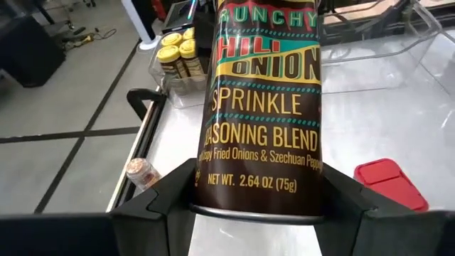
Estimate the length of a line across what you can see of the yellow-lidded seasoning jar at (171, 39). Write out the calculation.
Real size ≈ 5.2 cm
Edge pixels: (161, 39), (183, 39)
Size in the image = 183 − 161 = 22 px
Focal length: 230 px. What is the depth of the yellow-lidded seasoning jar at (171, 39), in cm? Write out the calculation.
Depth = focal length × real size / size in the image = 230 × 5.2 / 22 = 54.4 cm
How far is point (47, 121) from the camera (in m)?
2.214
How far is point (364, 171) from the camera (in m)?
0.261
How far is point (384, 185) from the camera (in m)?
0.246
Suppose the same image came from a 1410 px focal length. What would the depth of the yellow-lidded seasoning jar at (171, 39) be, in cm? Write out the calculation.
Depth = focal length × real size / size in the image = 1410 × 5.2 / 22 = 333.3 cm
